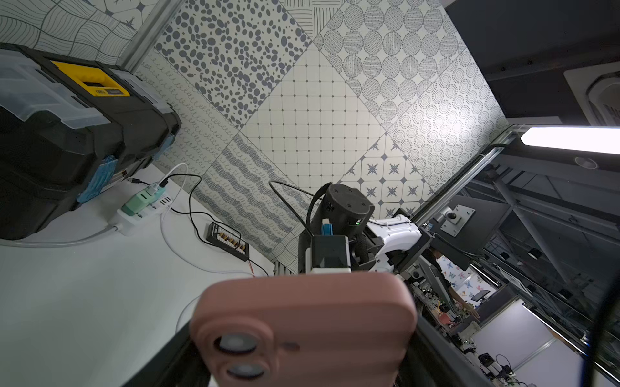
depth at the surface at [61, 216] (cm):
36
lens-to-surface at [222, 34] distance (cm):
61
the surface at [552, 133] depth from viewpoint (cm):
59
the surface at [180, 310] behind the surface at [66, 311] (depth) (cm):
12
